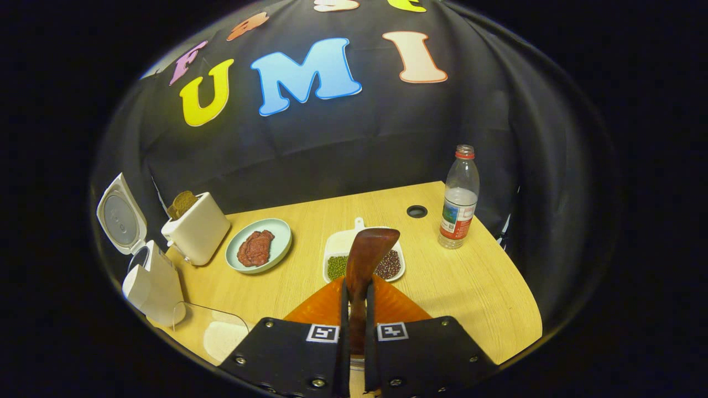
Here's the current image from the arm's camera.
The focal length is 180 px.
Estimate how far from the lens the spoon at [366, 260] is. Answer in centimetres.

10.2 centimetres.

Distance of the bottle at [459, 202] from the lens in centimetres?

23.5 centimetres.

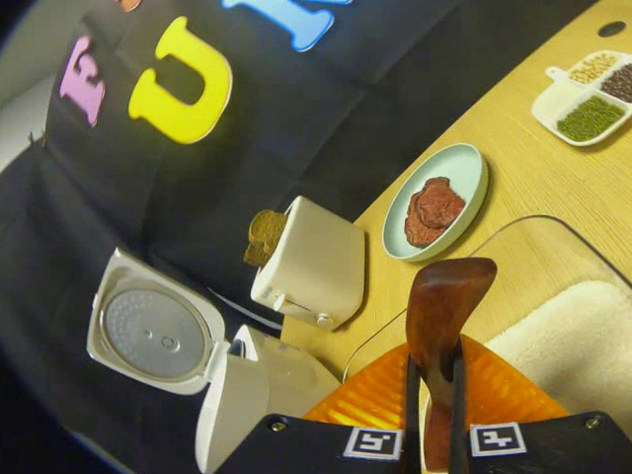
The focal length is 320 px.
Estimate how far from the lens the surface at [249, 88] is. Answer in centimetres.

64.7 centimetres.

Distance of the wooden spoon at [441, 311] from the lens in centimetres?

9.9 centimetres.

